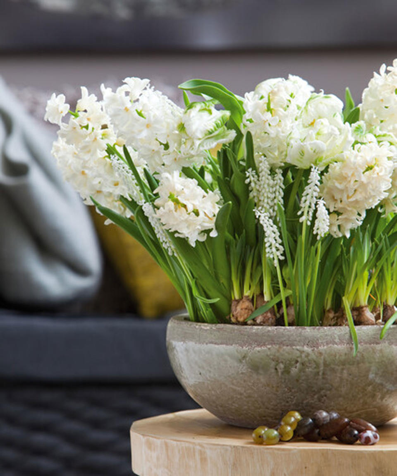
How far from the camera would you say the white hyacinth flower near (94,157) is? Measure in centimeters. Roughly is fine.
about 119 centimeters

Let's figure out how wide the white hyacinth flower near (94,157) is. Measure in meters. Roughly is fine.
about 0.08 meters

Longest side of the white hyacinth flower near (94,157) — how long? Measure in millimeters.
about 146 millimeters

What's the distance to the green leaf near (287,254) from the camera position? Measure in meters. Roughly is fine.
about 1.15 meters

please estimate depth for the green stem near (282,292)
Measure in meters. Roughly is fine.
about 1.15 meters

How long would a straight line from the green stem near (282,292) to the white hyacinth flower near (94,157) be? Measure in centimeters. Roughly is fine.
about 25 centimeters

